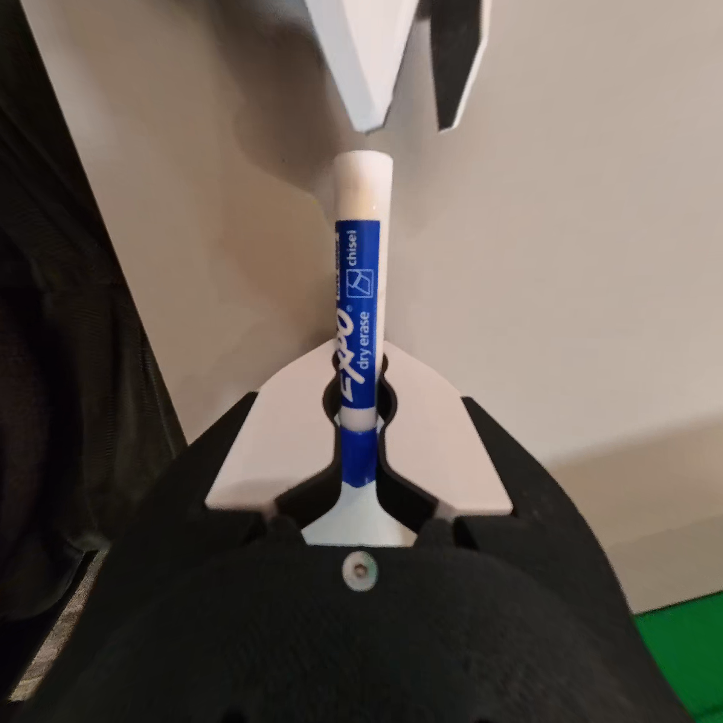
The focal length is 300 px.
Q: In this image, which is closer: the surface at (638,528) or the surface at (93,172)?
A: The surface at (93,172)
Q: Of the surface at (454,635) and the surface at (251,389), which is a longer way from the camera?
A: The surface at (251,389)
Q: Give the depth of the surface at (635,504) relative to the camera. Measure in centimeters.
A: Approx. 18.9 cm
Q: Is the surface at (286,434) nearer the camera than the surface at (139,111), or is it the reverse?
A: The surface at (286,434)
